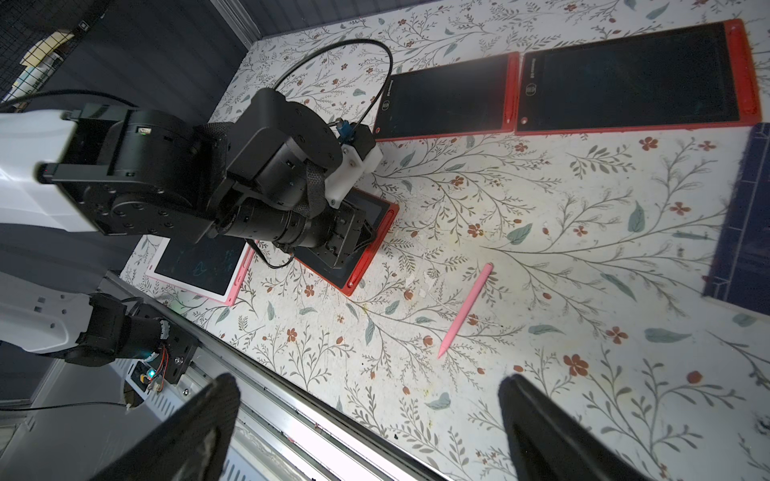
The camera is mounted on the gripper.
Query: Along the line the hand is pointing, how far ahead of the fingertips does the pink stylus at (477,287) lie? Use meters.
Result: 0.198
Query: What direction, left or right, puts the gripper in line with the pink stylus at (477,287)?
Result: right
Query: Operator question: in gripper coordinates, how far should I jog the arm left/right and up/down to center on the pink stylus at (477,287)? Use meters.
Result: 0.121 to the right, then 0.106 down
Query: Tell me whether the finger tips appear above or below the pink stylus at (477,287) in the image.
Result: below
